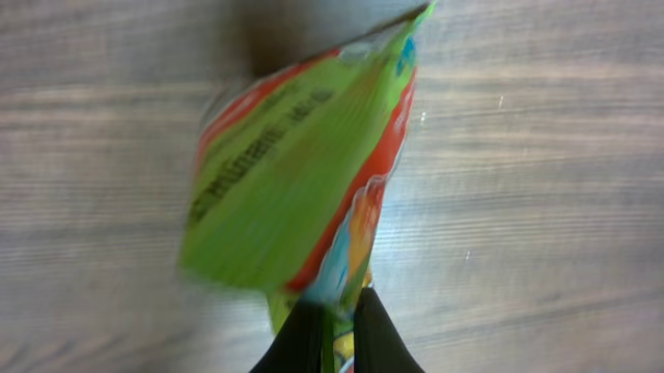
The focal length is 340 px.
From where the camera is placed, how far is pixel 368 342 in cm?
6.4

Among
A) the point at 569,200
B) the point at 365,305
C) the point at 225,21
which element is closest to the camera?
the point at 365,305

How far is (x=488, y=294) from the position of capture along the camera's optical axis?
231 millimetres

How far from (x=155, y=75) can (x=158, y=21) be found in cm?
2.3

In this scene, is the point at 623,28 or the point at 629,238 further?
the point at 629,238

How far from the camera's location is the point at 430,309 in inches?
9.22

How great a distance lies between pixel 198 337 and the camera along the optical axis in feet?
0.768

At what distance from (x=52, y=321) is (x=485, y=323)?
29.7cm

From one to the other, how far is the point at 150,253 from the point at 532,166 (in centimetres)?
22.2

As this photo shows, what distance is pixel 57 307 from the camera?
0.698 feet

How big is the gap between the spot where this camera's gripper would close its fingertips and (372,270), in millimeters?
123

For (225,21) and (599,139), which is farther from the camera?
(599,139)

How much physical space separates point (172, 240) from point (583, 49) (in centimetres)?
23.3

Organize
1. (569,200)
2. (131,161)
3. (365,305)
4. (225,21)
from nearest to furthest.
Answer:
(365,305) < (225,21) < (131,161) < (569,200)

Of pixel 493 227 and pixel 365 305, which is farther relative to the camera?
pixel 493 227

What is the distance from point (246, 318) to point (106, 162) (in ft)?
0.428

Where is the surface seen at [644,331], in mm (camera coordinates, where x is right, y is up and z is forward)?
(244, -112, 262)

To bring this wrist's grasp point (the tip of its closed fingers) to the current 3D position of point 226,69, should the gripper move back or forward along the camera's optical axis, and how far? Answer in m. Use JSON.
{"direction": "forward", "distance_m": 0.055}

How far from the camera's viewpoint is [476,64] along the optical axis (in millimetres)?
156

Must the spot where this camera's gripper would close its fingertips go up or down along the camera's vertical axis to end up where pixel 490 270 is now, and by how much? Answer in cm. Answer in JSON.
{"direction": "down", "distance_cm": 2.1}

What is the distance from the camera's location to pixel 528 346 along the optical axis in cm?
26.3

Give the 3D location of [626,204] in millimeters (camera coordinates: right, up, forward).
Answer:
(176, -10, 201)

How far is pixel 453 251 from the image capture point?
210mm

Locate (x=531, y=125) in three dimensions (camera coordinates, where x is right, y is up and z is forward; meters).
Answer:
(0.102, 0.032, 0.172)

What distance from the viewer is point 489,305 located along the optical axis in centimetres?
23.6

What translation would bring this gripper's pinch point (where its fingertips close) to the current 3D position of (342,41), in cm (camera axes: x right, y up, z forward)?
(0.5, 9.8, 5.2)

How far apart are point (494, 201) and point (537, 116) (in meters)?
0.051
